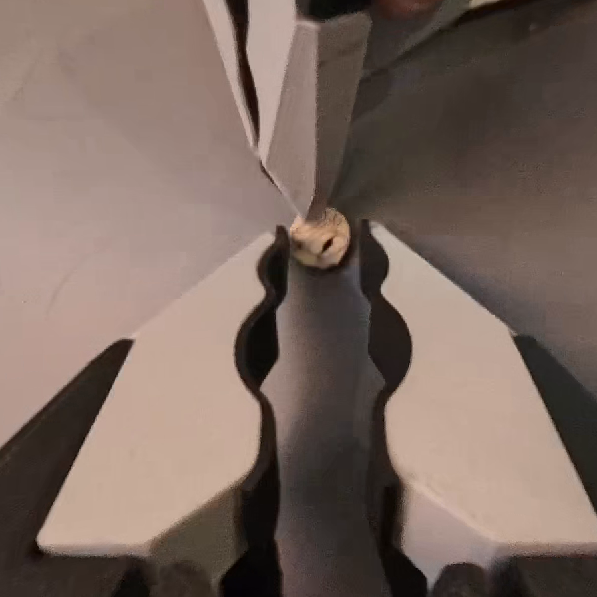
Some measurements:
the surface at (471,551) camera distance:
6.3 cm.
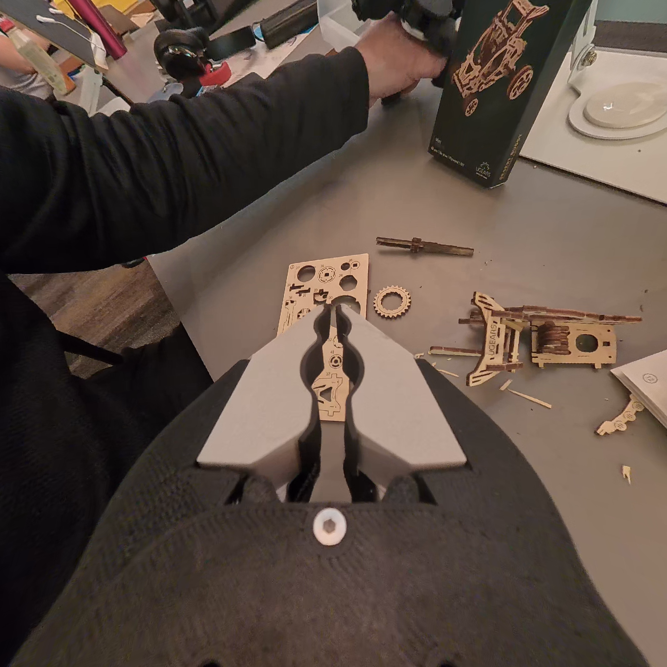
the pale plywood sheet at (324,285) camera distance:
28.8 cm.
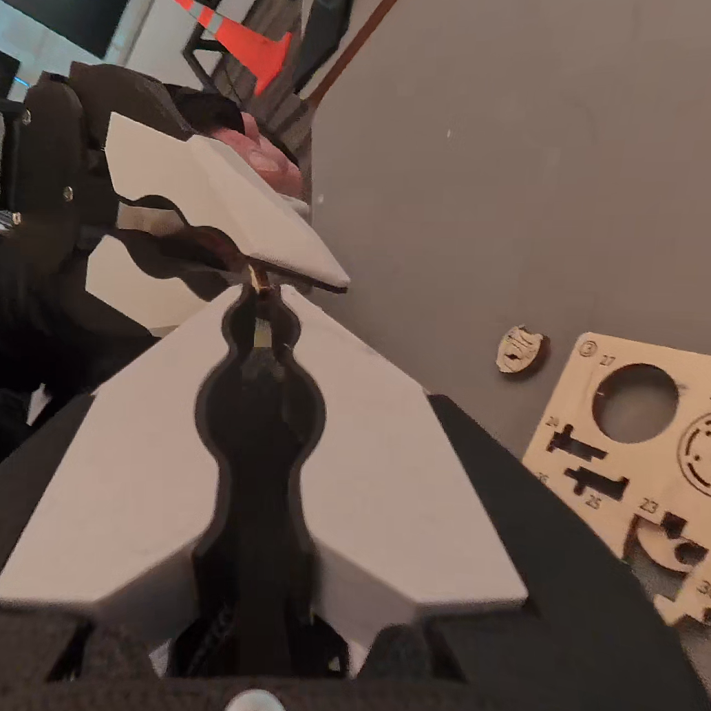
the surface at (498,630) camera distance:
6.6 cm.
